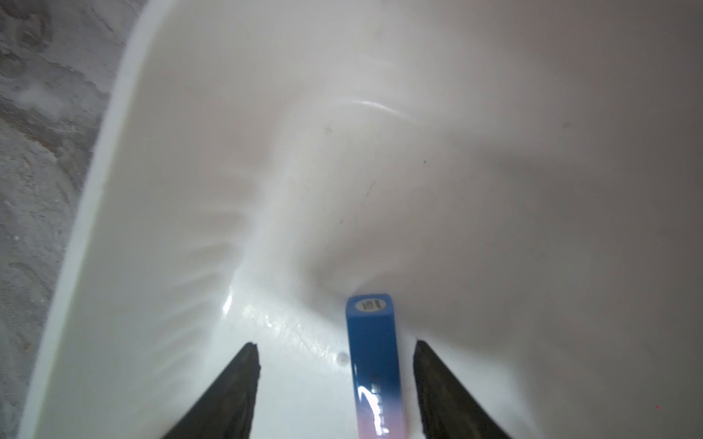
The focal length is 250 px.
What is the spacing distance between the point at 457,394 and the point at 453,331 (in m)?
0.046

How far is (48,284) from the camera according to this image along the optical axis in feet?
0.517

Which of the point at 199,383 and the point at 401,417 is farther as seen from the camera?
the point at 199,383

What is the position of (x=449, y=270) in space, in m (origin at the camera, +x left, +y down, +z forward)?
(-0.049, 0.022, 0.107)

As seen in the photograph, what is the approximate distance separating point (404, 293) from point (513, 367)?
5.4 cm

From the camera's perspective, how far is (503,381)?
10.6 centimetres

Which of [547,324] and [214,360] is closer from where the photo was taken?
[547,324]

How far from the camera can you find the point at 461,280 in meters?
0.106

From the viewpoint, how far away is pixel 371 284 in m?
0.114

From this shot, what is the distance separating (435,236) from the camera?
4.20 inches

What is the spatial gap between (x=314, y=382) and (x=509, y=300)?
97 millimetres

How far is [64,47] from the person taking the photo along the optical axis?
0.142m

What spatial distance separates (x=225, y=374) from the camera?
0.076 meters

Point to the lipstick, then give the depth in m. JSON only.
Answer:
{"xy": [377, 364], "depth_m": 0.092}

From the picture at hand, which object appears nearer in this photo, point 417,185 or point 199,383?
point 417,185

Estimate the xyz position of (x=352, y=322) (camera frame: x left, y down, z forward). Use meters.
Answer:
(-0.006, 0.038, 0.094)

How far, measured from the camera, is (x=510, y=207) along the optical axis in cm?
10.0

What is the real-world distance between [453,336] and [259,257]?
97 mm
